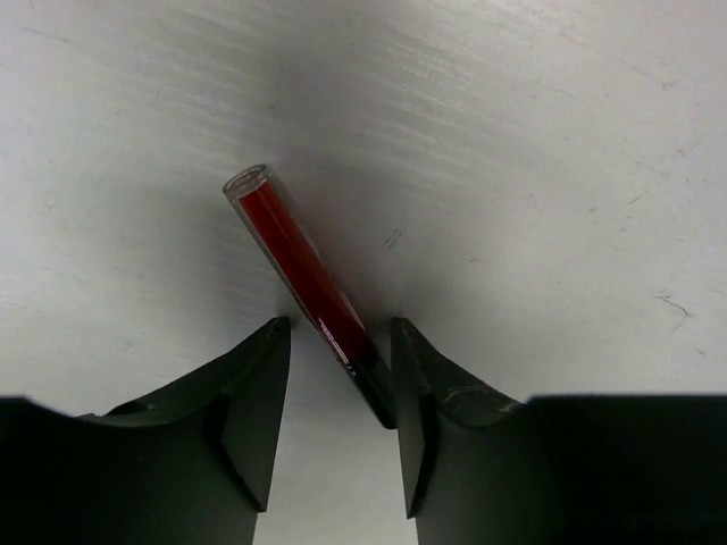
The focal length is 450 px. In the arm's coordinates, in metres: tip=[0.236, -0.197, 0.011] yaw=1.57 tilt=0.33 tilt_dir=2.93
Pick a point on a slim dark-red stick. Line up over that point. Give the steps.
Slim dark-red stick: at (298, 267)
Where the gripper would land: (338, 327)
Offset right in the image ≈ -0.011 m
Offset up in the image ≈ 0.029 m
Image right, in the arm's axes = (cos(yaw), sin(yaw)) = (cos(1.57), sin(1.57)) = (0.001, 1.000)
Image up, in the arm's axes = (-sin(yaw), cos(yaw)) = (-1.000, 0.001)
Move = offset right * image right + offset up * image up = -0.011 * (0.001, 1.000) + 0.029 * (-1.000, 0.001) = (-0.029, -0.011) m
Target = tip + move = (0.236, -0.197) + (-0.029, -0.011) = (0.207, -0.208) m
Distance to move = sqrt((-0.029)^2 + (-0.011)^2) = 0.031 m
Already lined up (within 0.02 m)? 0.031 >= 0.02, so no
